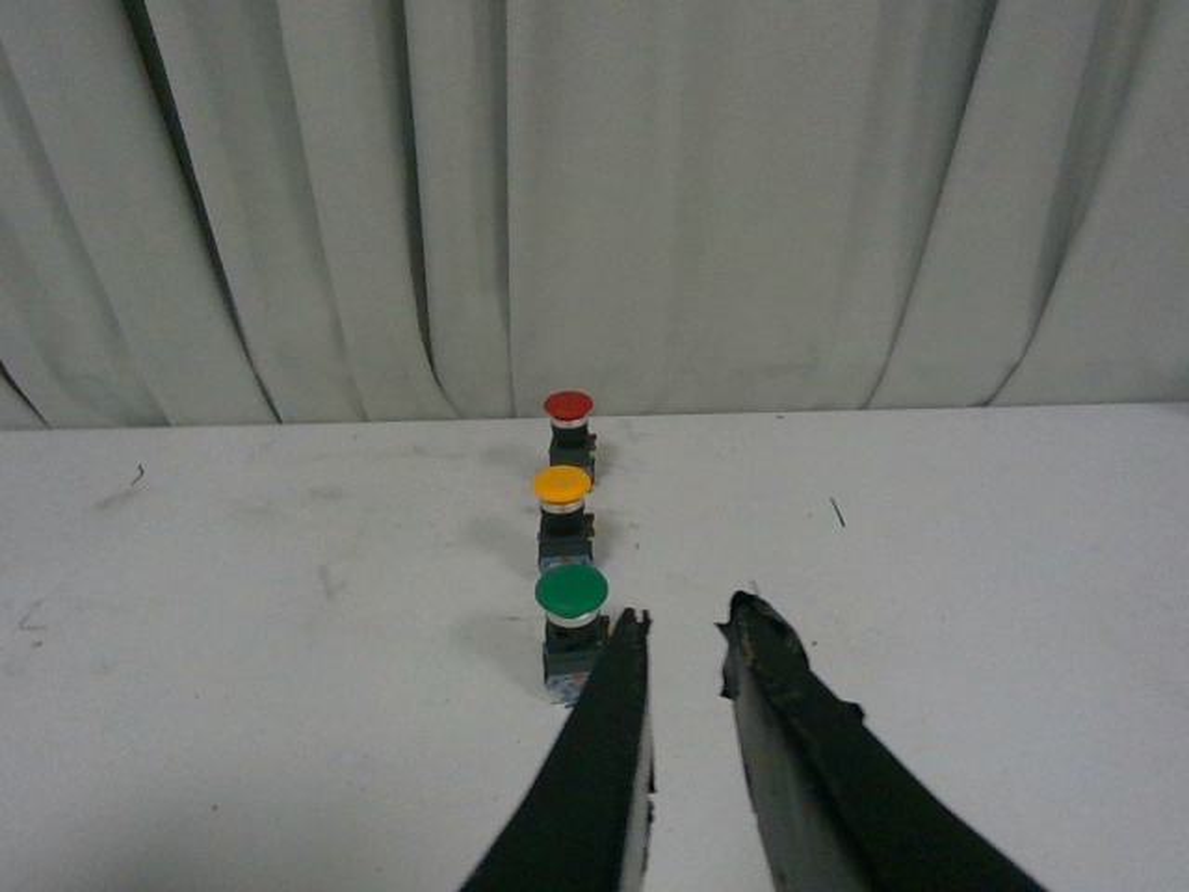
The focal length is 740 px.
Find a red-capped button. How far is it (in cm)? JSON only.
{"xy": [567, 404], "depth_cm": 57.2}
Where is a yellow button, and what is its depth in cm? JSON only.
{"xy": [560, 484], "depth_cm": 47.4}
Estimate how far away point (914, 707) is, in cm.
41.3
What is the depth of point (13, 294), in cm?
63.8
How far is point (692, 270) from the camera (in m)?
0.614
